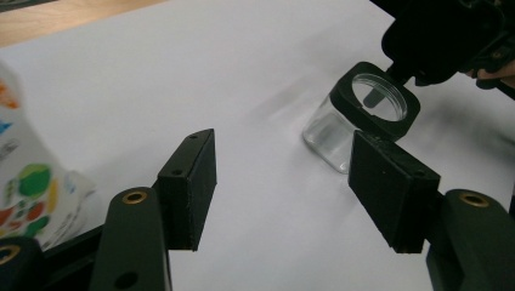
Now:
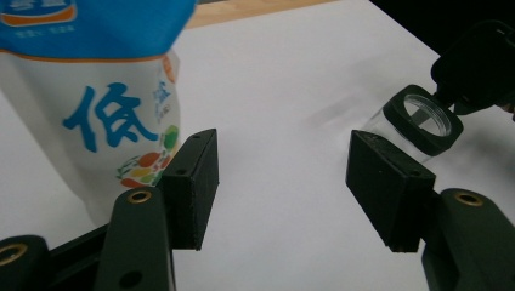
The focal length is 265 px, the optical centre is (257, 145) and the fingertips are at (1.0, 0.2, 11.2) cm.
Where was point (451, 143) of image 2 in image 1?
[407, 129]
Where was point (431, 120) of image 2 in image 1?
[386, 101]
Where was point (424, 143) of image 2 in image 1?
[377, 133]
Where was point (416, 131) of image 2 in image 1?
[367, 119]
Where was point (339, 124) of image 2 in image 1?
[290, 113]
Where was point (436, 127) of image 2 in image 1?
[392, 109]
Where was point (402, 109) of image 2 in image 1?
[350, 95]
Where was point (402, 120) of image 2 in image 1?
[351, 108]
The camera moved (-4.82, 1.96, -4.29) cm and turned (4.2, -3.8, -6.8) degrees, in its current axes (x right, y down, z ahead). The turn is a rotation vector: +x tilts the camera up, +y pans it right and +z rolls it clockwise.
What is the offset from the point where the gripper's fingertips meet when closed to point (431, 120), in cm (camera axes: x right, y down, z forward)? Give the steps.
Same point in image 1: (386, 101)
Lens distortion: small, but the point shifts too little to triangulate reliably
Depth ≈ 28.5 cm
Right of the camera ≈ 18.9 cm
Down from the camera ≈ -2.7 cm
From the fingertips = (right, down, depth) - fingertips = (18.9, -2.7, 28.5) - (1.0, 0.2, 11.2) = (17.9, -2.9, 17.3) cm
Would closing now pinch that exact spot? no
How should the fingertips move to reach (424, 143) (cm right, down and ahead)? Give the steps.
Same point in image 1: (377, 133)
Lens distortion: small
With the camera's turn undone = (377, 133) rotated by (-4.2, 3.8, 6.8) degrees = (398, 168)
Parallax in x = 398 - 424 = -26 px
Pixels from centre = 398 - 257 = 141 px
Depth = (focal length * move right - pixels from centre * move ahead) / parallax = (265 * (-4.82) - 141 * (-4.29)) / (-26) = (-1277.3 - (-604.89)) / (-26) = -672.41 / (-26) = 25.9 cm
Right of the camera ≈ 16.5 cm
Down from the camera ≈ -0.2 cm
From the fingertips = (right, down, depth) - fingertips = (16.5, -0.2, 25.9) - (1.0, 0.2, 11.2) = (15.5, -0.4, 14.7) cm
Would closing now pinch that exact spot? no
